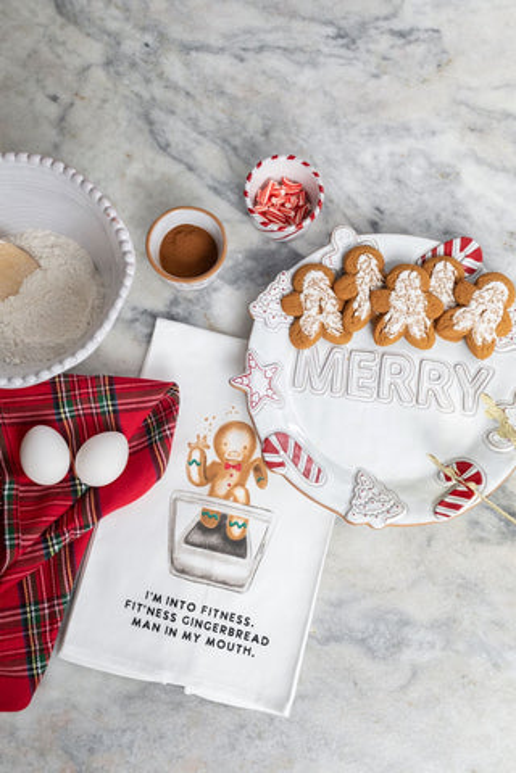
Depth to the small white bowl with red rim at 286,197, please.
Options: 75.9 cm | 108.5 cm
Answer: 75.9 cm
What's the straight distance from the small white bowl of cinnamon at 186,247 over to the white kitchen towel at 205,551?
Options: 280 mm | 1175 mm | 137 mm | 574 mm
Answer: 280 mm
